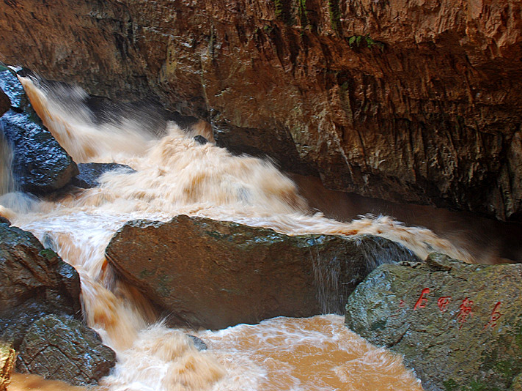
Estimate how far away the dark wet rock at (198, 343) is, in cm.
400.4
